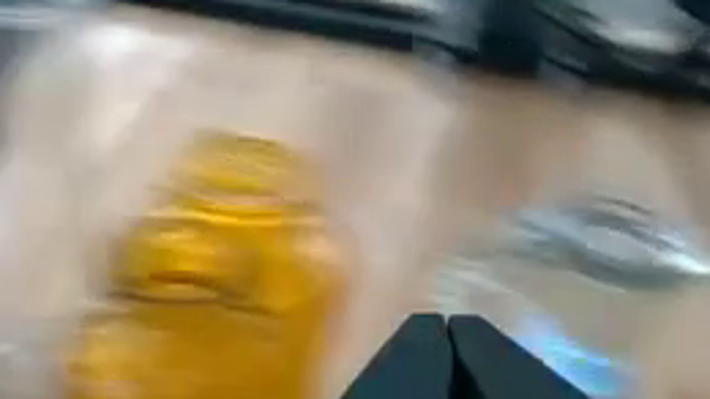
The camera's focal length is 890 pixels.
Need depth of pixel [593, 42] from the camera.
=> 777 mm.
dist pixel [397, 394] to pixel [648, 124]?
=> 667 mm.
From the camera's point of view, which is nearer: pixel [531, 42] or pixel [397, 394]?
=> Pixel [397, 394].
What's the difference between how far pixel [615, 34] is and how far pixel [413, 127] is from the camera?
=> 170 mm.
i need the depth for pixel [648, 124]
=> 701 mm.
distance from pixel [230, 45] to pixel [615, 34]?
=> 355 mm.
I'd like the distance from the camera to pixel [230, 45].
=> 743 mm.
